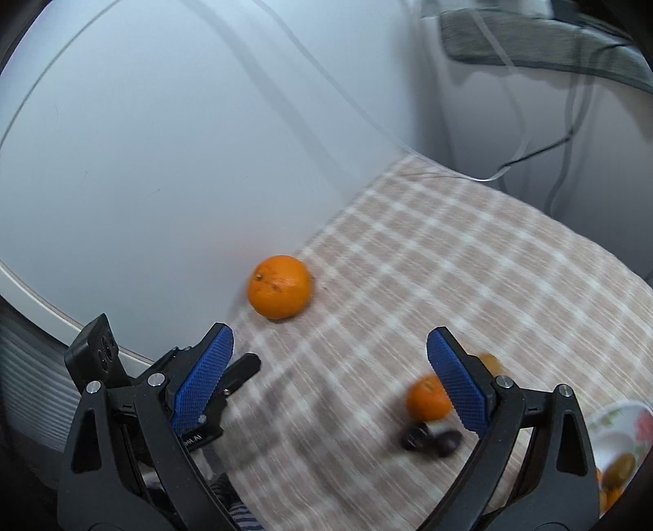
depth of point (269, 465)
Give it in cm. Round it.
I'd estimate 18 cm.
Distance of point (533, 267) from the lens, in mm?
Depth: 183 mm.
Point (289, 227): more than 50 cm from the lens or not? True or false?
False.
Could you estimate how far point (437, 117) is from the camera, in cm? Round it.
38 cm.
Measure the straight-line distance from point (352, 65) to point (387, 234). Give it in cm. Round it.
22 cm or so.
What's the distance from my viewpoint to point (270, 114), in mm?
It's 233 mm away.
